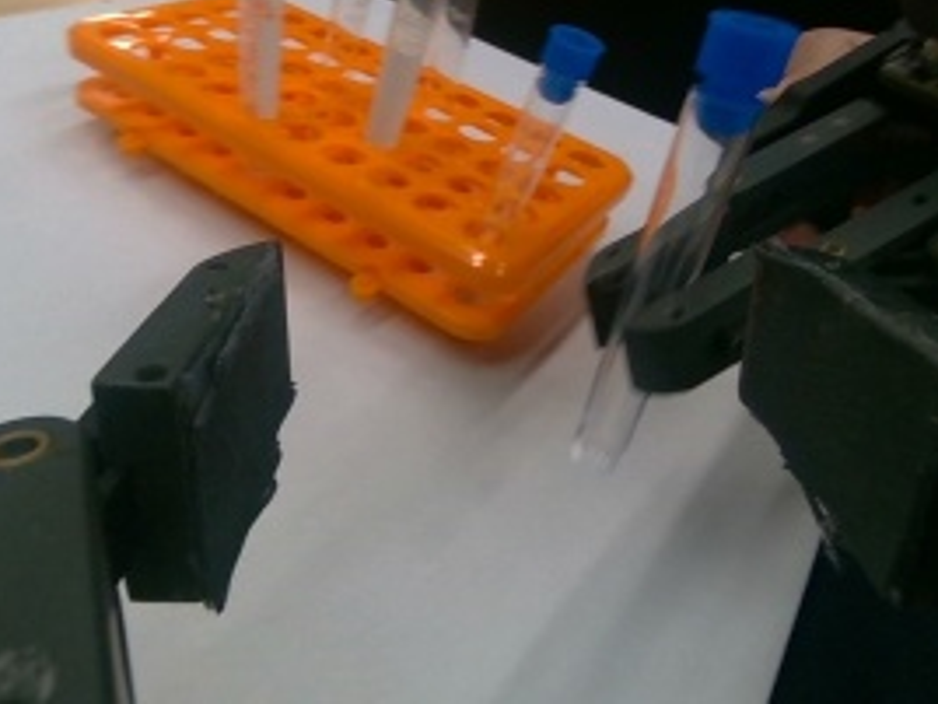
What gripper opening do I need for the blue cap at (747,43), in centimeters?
1.4 cm.
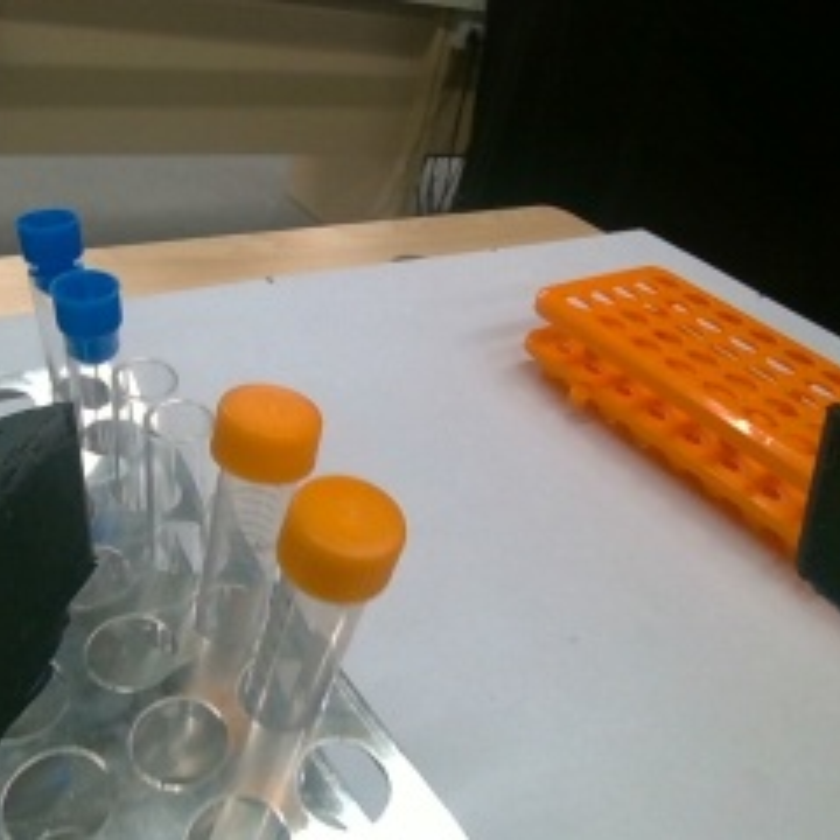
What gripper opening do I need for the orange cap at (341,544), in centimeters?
1.9 cm.
